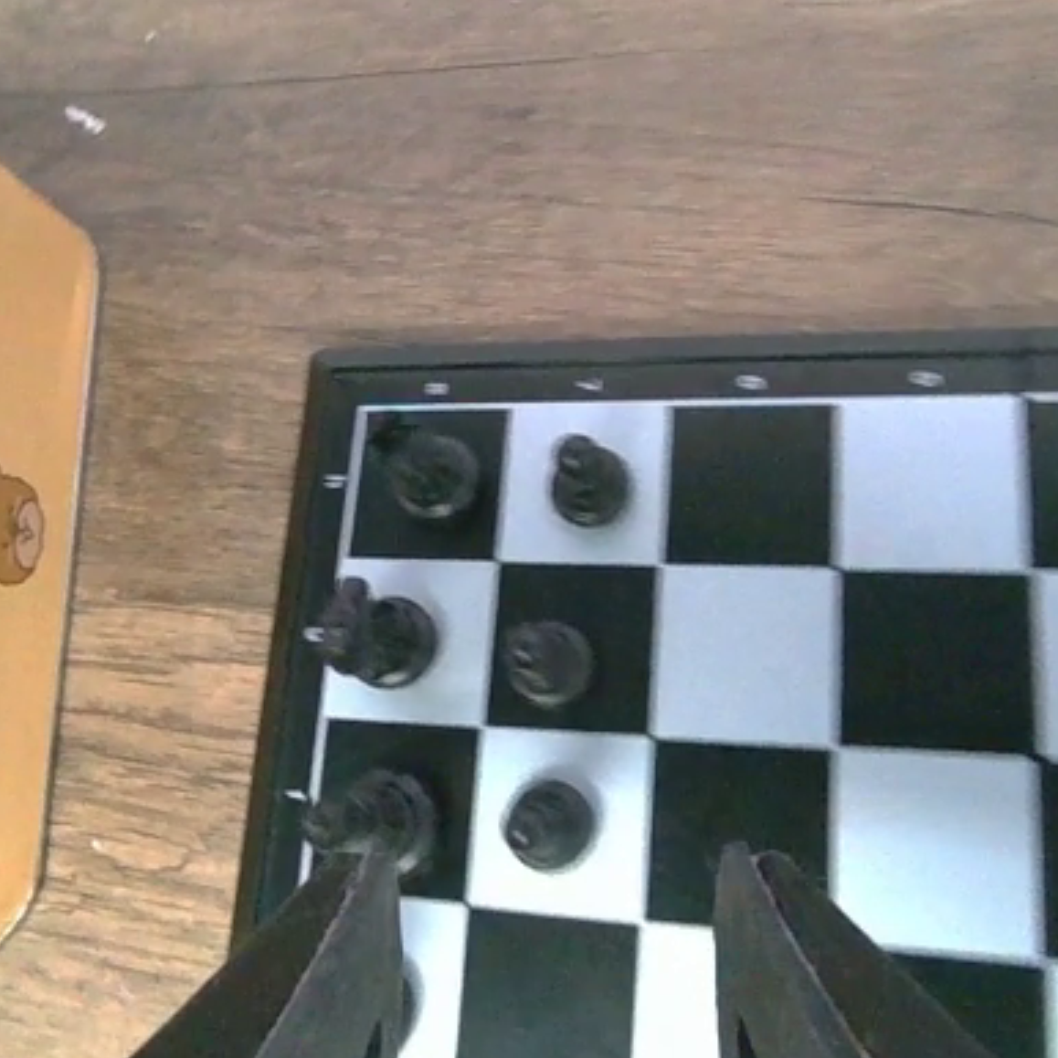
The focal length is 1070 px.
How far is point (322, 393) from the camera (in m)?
0.227
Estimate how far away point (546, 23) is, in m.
0.258
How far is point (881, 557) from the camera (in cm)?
18.9
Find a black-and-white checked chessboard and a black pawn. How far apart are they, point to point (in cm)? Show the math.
Black-and-white checked chessboard: at (1026, 637), depth ≈ 18.0 cm
Black pawn: at (552, 823), depth ≈ 18.5 cm
Gap in the image plane ≈ 8.7 cm
Depth gap = 18.5 − 18.0 = 0.5 cm
Distance = √(gap in the image plane² + depth gap²) = √(8.7² + 0.5²) = 8.7 cm
